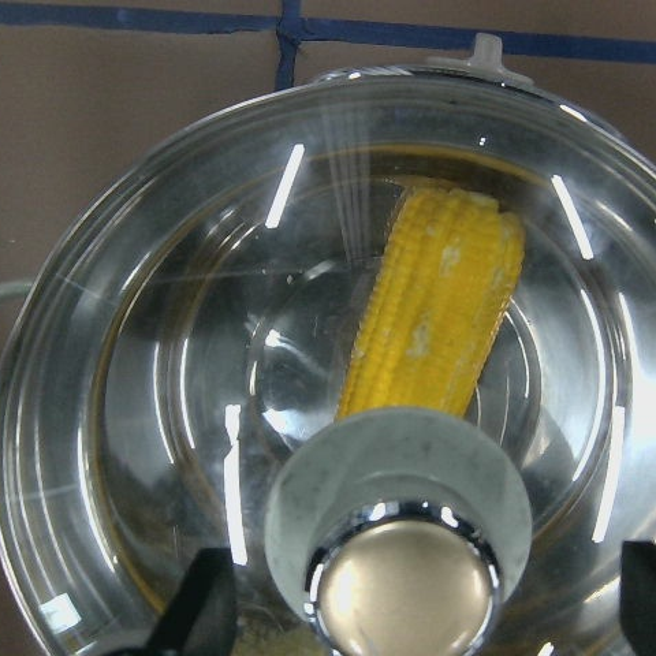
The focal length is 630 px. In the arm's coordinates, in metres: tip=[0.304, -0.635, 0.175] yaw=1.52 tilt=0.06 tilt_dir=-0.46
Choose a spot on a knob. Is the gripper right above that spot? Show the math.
Knob: pixel (401, 582)
Spot straight below the gripper: (424, 561)
Gap right in the image ≈ -0.006 m
Gap up in the image ≈ 0.007 m, after correcting for the viewing angle (in raw pixels, the point is below the landing spot)
Image right, in the arm's axes = (cos(yaw), sin(yaw)) = (cos(1.52), sin(1.52)) = (0.051, 0.999)
Image up, in the arm's axes = (-sin(yaw), cos(yaw)) = (-0.999, 0.051)
Move = gap right · image right + gap up · image up = -0.006 · (0.051, 0.999) + 0.007 · (-0.999, 0.051) = (-0.007, -0.006) m
New position = tip + move = (0.304, -0.635) + (-0.007, -0.006) = (0.297, -0.641) m
Length of the move = √((-0.007)² + (-0.006)²) = 0.009 m
Lined up (within 0.02 m)? 0.009 < 0.02, so yes
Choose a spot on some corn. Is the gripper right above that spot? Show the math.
Corn: pixel (433, 315)
Spot straight below the gripper: (424, 561)
Gap right in the image ≈ 0.008 m
Gap up in the image ≈ 0.053 m
Image right, in the arm's axes = (cos(yaw), sin(yaw)) = (cos(1.52), sin(1.52)) = (0.051, 0.999)
Image up, in the arm's axes = (-sin(yaw), cos(yaw)) = (-0.999, 0.051)
Move = gap right · image right + gap up · image up = 0.008 · (0.051, 0.999) + 0.053 · (-0.999, 0.051) = (-0.053, 0.011) m
New position = tip + move = (0.304, -0.635) + (-0.053, 0.011) = (0.251, -0.624) m
Length of the move = √((-0.053)² + 0.011²) = 0.054 m
Lined up (within 0.02 m)? 0.054 ≥ 0.02, so no
